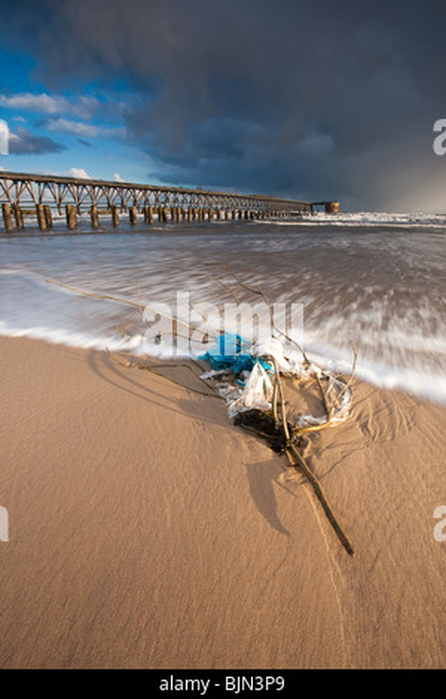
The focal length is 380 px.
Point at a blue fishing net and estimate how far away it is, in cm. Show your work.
Pixel: (232, 354)
Opposite edges: (201, 354), (269, 365)
Apparent size = sqrt((269 - 201)^2 + (365 - 354)^2) = 69 px
Actual size: about 31.9 cm
Depth = focal length * actual size / apparent size = 380 * 31.9 / 69 = 175.7 cm
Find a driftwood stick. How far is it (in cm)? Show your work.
Pixel: (309, 472)
Opposite edges: (274, 360), (350, 555)
Apparent size = sqrt((350 - 274)^2 + (555 - 360)^2) = 209 px
Actual size: about 59.7 cm
Depth = focal length * actual size / apparent size = 380 * 59.7 / 209 = 108.5 cm
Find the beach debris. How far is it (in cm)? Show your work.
Pixel: (257, 387)
Opposite edges: (46, 280), (353, 548)
Apparent size = sqrt((353 - 46)^2 + (548 - 280)^2) = 408 px
Actual size: about 165.1 cm
Depth = focal length * actual size / apparent size = 380 * 165.1 / 408 = 153.8 cm
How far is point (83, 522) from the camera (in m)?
1.04
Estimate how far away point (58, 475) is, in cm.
117.7
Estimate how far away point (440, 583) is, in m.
0.93
